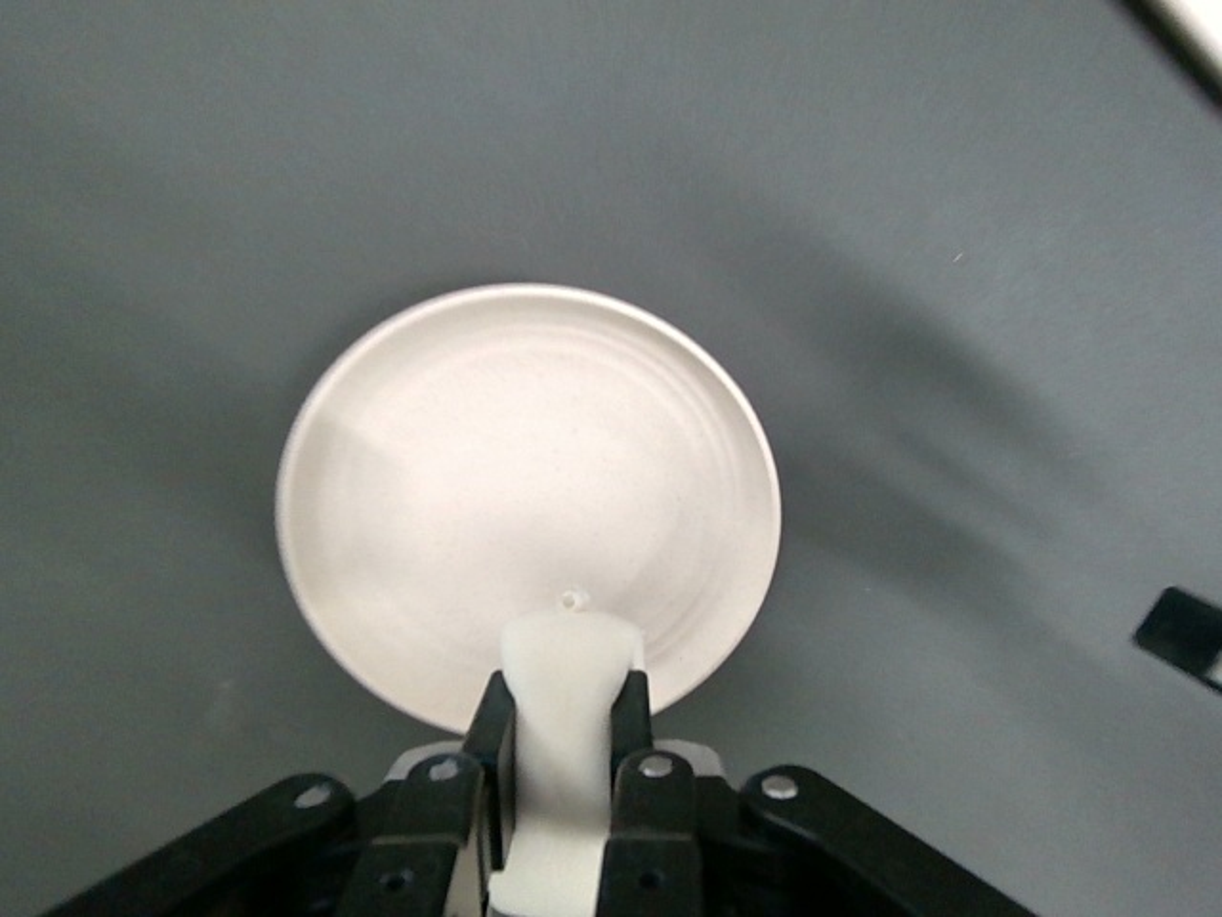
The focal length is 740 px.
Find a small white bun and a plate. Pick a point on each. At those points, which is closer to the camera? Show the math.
Small white bun: pixel (568, 688), depth ≈ 14.6 cm
Plate: pixel (526, 488), depth ≈ 31.4 cm
Depths: 14.6 < 31.4
Answer: small white bun
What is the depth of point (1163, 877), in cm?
41.8
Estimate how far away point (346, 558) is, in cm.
30.8
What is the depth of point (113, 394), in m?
0.30
